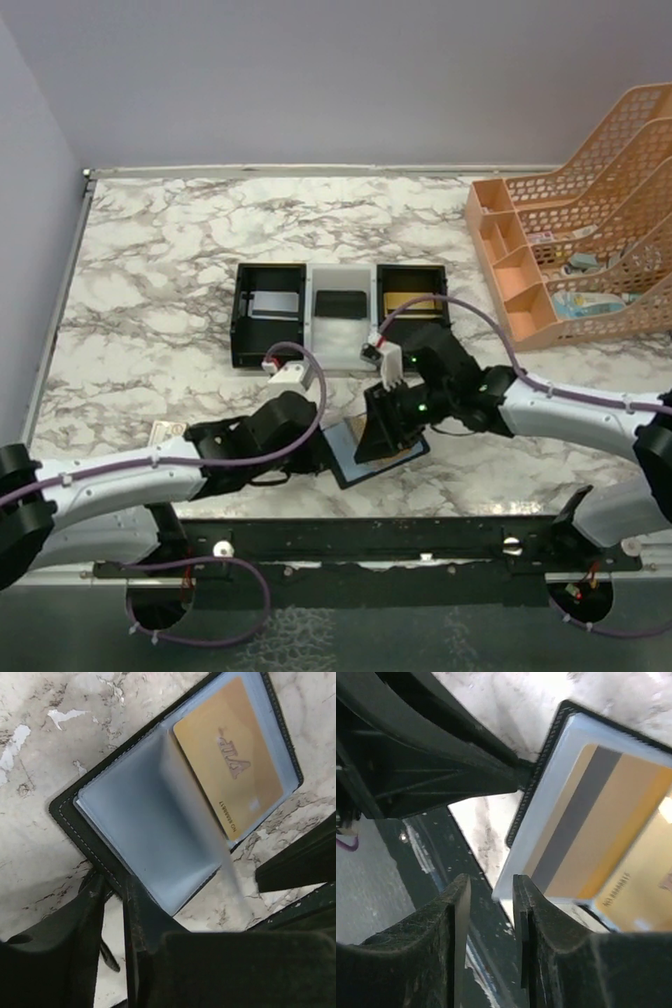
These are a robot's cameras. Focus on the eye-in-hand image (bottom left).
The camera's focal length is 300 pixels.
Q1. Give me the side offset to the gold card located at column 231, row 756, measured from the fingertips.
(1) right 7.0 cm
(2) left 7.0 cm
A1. 1

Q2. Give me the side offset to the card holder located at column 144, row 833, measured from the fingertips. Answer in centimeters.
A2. Right 1.6 cm

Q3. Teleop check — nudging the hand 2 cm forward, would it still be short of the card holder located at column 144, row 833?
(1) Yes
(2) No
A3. 1

